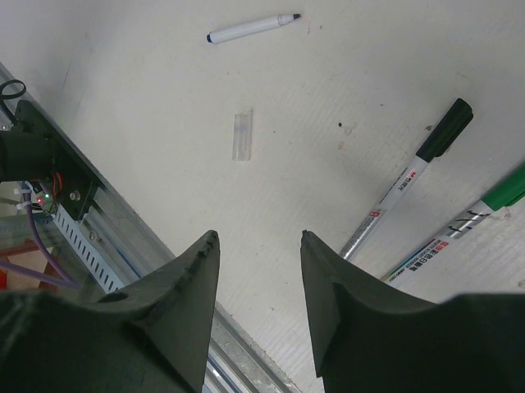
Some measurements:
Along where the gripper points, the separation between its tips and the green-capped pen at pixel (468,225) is 1.2 in.
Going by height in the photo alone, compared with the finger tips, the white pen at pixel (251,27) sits higher.
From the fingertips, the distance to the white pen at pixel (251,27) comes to 7.7 in.
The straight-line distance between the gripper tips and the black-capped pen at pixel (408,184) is 4.7 in.
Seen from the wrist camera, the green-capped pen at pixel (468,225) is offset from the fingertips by 5.1 in right.
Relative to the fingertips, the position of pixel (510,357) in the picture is lower.
